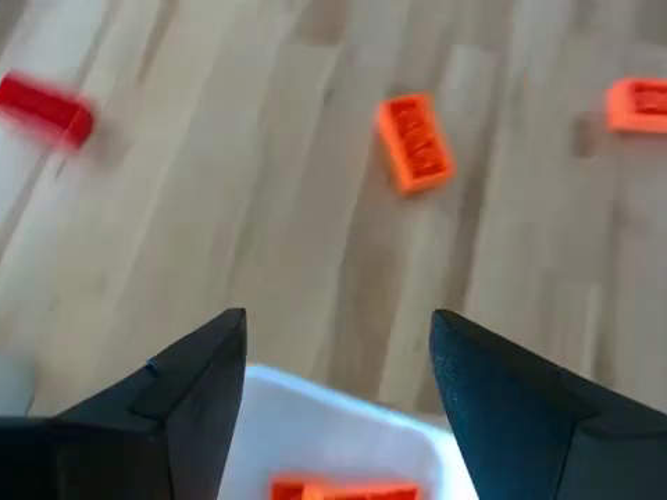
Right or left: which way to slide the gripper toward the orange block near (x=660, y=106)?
right

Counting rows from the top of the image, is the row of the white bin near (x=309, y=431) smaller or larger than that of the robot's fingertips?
larger

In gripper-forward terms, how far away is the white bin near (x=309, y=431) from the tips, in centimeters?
13.0

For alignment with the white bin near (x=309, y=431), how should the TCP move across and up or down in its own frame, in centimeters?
0.8 left; 14.4 down

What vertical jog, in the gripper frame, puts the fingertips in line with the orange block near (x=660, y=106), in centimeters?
4.6 up

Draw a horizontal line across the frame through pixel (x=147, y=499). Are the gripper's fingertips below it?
no

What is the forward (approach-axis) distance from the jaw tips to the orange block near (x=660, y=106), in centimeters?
24.2

